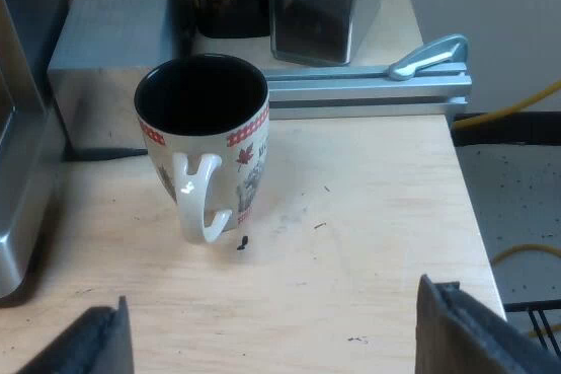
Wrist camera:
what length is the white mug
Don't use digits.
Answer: One hundred twenty millimetres
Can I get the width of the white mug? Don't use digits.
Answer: Seventy-three millimetres
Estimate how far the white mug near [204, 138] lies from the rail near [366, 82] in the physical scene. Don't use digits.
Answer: Two hundred three millimetres
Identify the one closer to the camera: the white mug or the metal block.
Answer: The white mug
